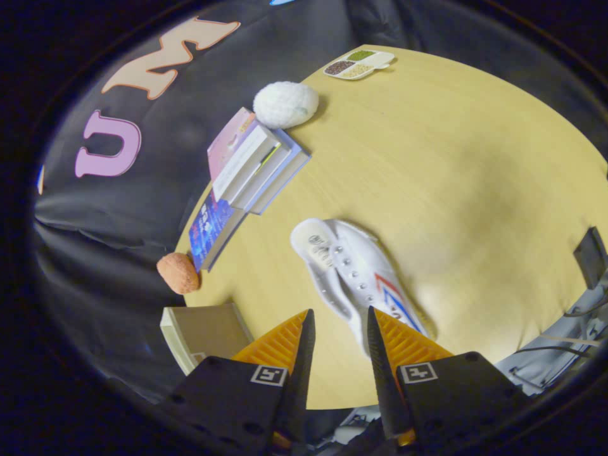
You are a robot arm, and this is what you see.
- Distance between the orange ball at (x=178, y=272) and pixel (x=323, y=82) please
I need it in inches. A rough figure will do. Reply in plain English.
- Around 29 inches.
- Camera-to-pixel (x=318, y=308) range (inches)? A rough figure will do. Reply in plain English.
- Somewhere near 12 inches.
- The orange ball at (x=178, y=272) vs the yellow wooden tabletop at (x=471, y=190): is the first one nearer the camera? Return a boolean.
- False
- Would you say pixel (x=323, y=82) is behind pixel (x=239, y=347), depth-wise, from the camera's view? Return a boolean.
- True
- how far apart the white fluffy ball at (x=285, y=104) and pixel (x=278, y=348)
I need it in inches. A rough figure will do. Reply in plain English.
- I'd say 17 inches.
- Need depth of the white fluffy ball at (x=285, y=104) from the camera. I need it in inches. A rough figure will do. Reply in plain English.
- Depth: 13 inches.
